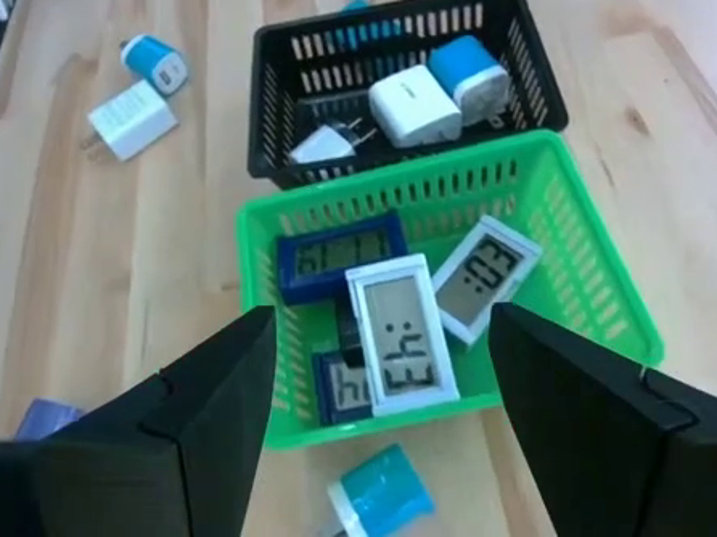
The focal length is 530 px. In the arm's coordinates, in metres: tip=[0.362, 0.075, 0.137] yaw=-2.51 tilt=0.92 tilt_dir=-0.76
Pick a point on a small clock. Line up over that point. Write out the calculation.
Small clock: pixel (410, 377)
Spot straight below the gripper: (446, 452)
Error right in the image ≈ -0.008 m
Error up in the image ≈ 0.022 m
Image right, in the arm's axes = (cos(yaw), sin(yaw)) = (cos(-2.51), sin(-2.51)) = (-0.807, -0.590)
Image up, in the arm's axes = (-sin(yaw), cos(yaw)) = (0.590, -0.807)
Move = error right * image right + error up * image up = -0.008 * (-0.807, -0.590) + 0.022 * (0.590, -0.807) = (0.019, -0.013) m
Goal = tip + move = (0.362, 0.075) + (0.019, -0.013) = (0.381, 0.062) m
Distance to move = sqrt(0.019^2 + (-0.013)^2) = 0.023 m
Lined up before the move (within 0.02 m)? 0.023 >= 0.02, so no
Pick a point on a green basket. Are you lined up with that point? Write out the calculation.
Green basket: pixel (507, 177)
Spot straight below the gripper: (446, 452)
Error right in the image ≈ 0.043 m
Error up in the image ≈ 0.118 m
Image right, in the arm's axes = (cos(yaw), sin(yaw)) = (cos(-2.51), sin(-2.51)) = (-0.807, -0.590)
Image up, in the arm's axes = (-sin(yaw), cos(yaw)) = (0.590, -0.807)
Move = error right * image right + error up * image up = 0.043 * (-0.807, -0.590) + 0.118 * (0.590, -0.807) = (0.035, -0.121) m
Goal = tip + move = (0.362, 0.075) + (0.035, -0.121) = (0.397, -0.046) m
Distance to move = sqrt(0.035^2 + (-0.121)^2) = 0.126 m
Lined up (within 0.02 m)? 0.126 >= 0.02, so no
